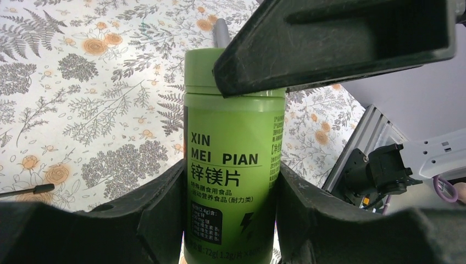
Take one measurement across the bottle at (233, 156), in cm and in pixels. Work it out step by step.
True size: about 4.5 cm
Endpoints: (184, 156), (280, 156)
Size in the image = 280 - 184 = 96 px
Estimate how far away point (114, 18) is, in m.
0.49
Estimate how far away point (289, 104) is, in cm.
59.2
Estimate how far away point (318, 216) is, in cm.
6.6
